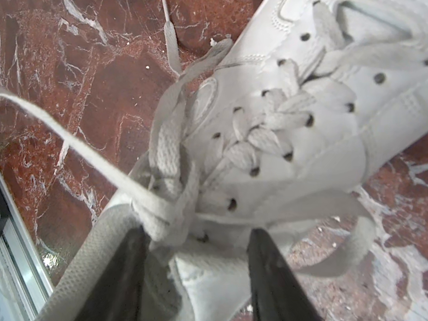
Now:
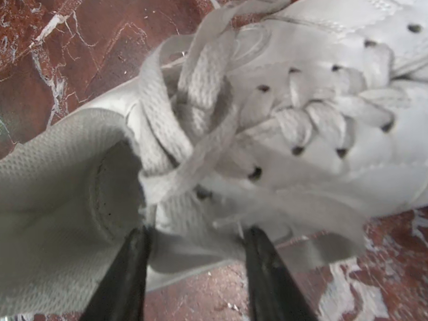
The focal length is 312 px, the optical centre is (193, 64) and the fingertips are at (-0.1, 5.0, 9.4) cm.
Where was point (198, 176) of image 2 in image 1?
[186, 228]
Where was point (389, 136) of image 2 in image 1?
[314, 128]
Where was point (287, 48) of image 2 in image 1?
[230, 91]
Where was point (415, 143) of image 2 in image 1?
[336, 124]
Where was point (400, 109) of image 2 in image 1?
[311, 106]
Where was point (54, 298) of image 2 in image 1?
out of view
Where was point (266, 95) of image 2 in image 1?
[218, 141]
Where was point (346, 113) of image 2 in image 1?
[274, 128]
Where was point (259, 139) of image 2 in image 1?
[221, 178]
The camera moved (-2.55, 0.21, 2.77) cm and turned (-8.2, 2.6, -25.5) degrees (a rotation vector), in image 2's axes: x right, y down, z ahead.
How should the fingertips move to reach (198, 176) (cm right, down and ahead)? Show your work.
In image 1: (186, 228)
Lens distortion: small
Without the rotation = (186, 228) rotated by (8.2, -2.6, 25.5) degrees = (116, 156)
Parallax in x = 116 - 198 = -82 px
Pixels from centre = 116 - 193 = -77 px
Depth = (focal length * move right - pixels from centre * move ahead) / parallax = (312 * (-2.55) - (-77) * 2.77) / (-82) = (-795.6 - (-213.29)) / (-82) = -582.31 / (-82) = 7.1 cm
Right of the camera ~ 0.1 cm
Down from the camera ~ 2.4 cm
Offset = (right, down, depth) - fingertips = (0.1, 2.4, 7.1) - (-0.1, 5.0, 9.4) = (0.2, -2.6, -2.3) cm
Between the fingers? no
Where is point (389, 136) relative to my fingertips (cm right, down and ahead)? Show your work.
In image 1: (314, 128)
Lens distortion: small
Without the rotation = (314, 128) rotated by (8.2, -2.6, 25.5) degrees = (267, 124)
Parallax in x = 267 - 389 = -122 px
Pixels from centre = 267 - 193 = 74 px
Depth = (focal length * move right - pixels from centre * move ahead) / parallax = (312 * (-2.55) - 74 * 2.77) / (-122) = (-795.6 - 204.98) / (-122) = -1000.58 / (-122) = 8.2 cm
Right of the camera = (x - centre x) * depth / focal length = (389 - 193) * 8.2 / 312 = 5.2 cm
Down from the camera = (y - centre y) * depth / focal length = (136 - 64) * 8.2 / 312 = 1.9 cm
Offset = (right, down, depth) - fingertips = (5.2, 1.9, 8.2) - (-0.1, 5.0, 9.4) = (5.3, -3.1, -1.2) cm
Between the fingers? no
